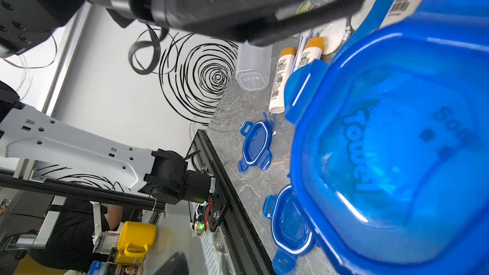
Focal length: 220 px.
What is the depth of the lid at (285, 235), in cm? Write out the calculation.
Real size: about 9.3 cm
Edge pixels: (268, 196), (296, 258)
Size in pixels = sqrt((296 - 268)^2 + (258 - 196)^2) = 68 px
Distance = focal length * real size / size in pixels = 220 * 9.3 / 68 = 30.1 cm
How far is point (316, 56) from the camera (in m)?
0.337
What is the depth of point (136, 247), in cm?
70.7
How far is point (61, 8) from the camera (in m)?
0.151
